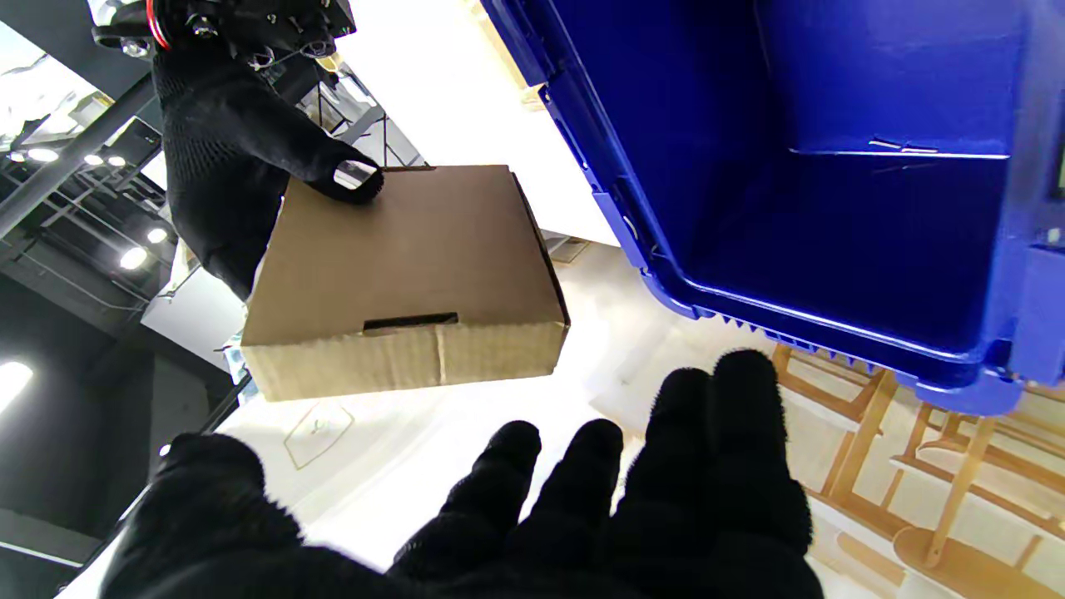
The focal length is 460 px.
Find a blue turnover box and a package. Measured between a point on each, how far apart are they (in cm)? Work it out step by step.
Blue turnover box: pixel (833, 166), depth: about 30.8 cm
Package: pixel (408, 274), depth: about 16.3 cm
Offset in the image plane: about 26.8 cm
Depth offset = 30.8 - 16.3 = 14.5 cm
Distance = sqrt(offset in the image plane^2 + depth offset^2) = sqrt(26.8^2 + 14.5^2) = 30.5 cm
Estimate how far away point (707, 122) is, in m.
0.286
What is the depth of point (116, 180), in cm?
381.0
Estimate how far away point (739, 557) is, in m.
0.089
